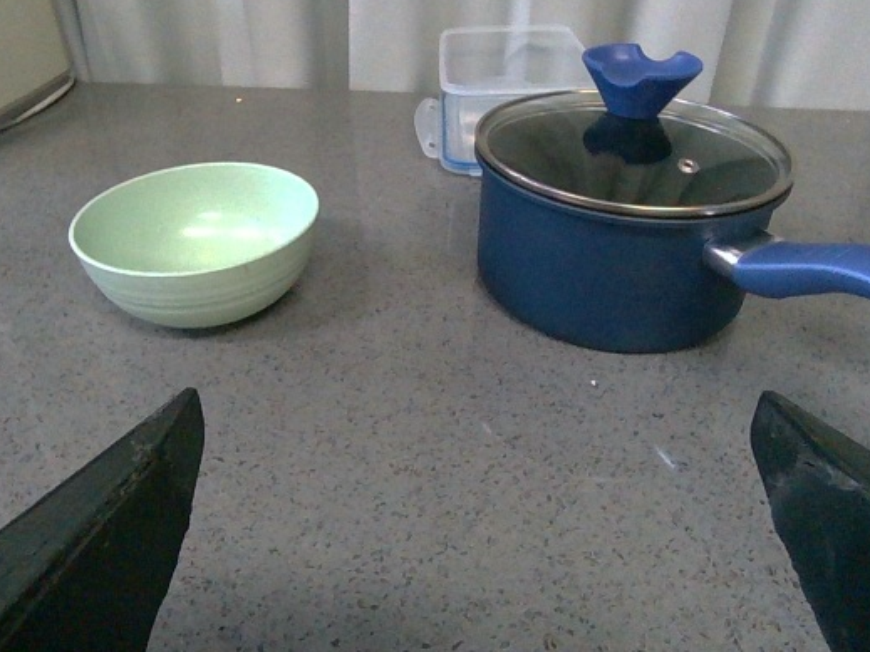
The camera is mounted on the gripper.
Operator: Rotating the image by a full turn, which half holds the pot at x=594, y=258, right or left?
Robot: right
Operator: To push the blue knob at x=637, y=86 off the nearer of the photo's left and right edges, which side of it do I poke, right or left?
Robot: left
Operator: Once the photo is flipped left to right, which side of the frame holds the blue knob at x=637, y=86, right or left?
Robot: left
